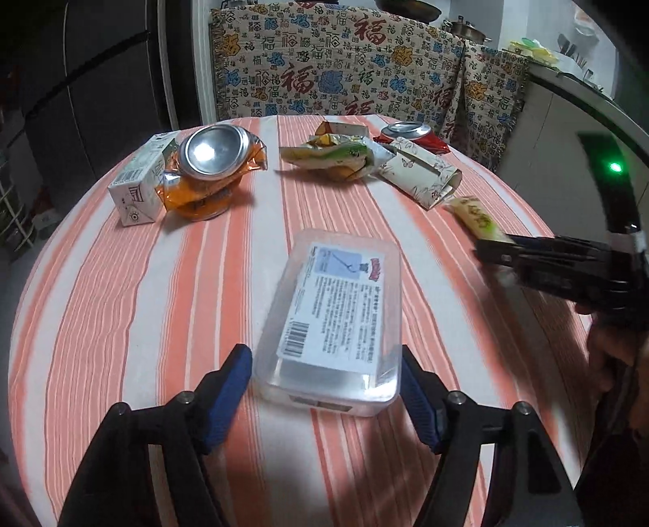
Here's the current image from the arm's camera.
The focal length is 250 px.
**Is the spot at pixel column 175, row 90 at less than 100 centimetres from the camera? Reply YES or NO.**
YES

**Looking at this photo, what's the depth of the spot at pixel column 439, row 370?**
approximately 13.2 centimetres

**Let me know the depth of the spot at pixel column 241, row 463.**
approximately 9.2 centimetres

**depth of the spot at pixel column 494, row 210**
approximately 23.9 centimetres

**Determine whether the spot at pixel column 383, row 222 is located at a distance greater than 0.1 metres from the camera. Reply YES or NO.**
YES

